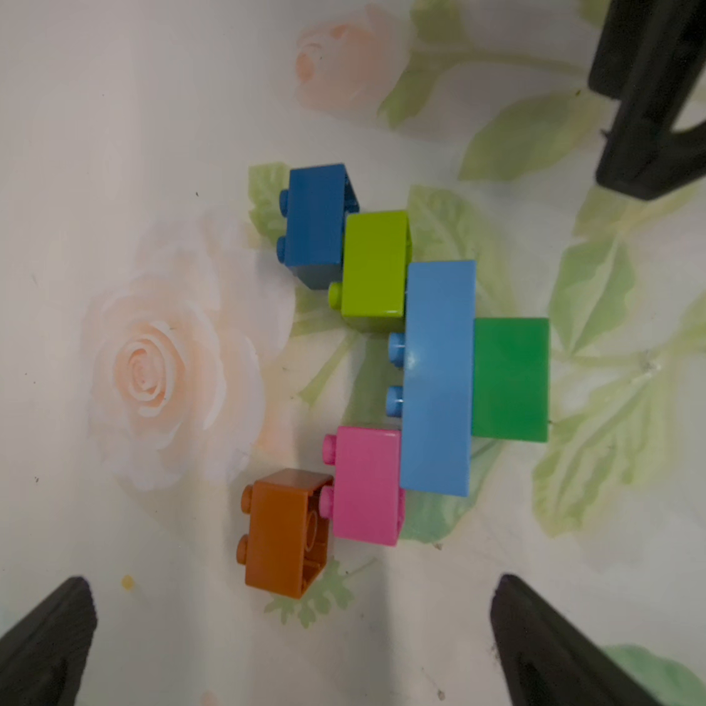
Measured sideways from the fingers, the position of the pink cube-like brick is 2.0 centimetres to the right.
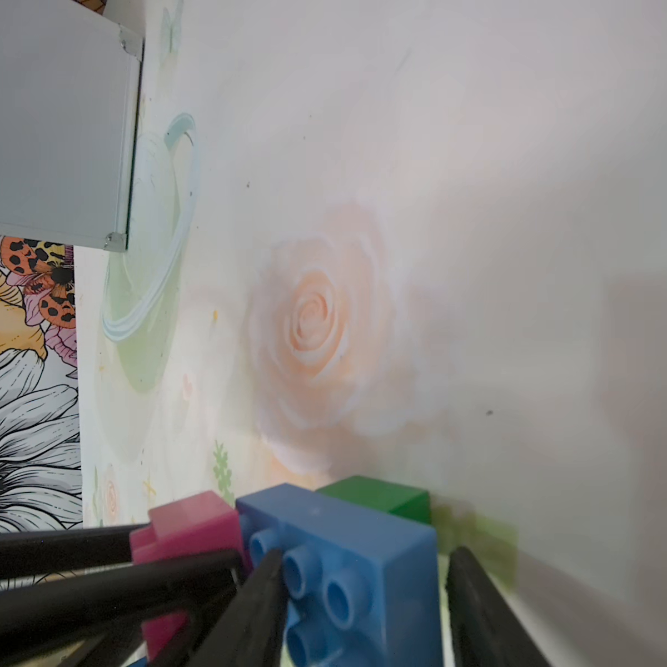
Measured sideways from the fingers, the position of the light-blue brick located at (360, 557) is 0.2 centimetres to the left.
